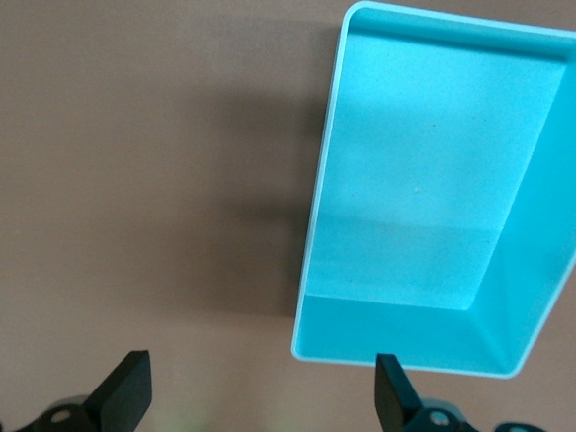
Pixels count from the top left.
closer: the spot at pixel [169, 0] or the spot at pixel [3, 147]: the spot at pixel [169, 0]
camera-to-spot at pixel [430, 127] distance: 38.7 centimetres
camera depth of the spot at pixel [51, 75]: 37.1 centimetres
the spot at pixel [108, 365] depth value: 52.0 centimetres
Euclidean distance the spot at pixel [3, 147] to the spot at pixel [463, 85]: 47.2 centimetres
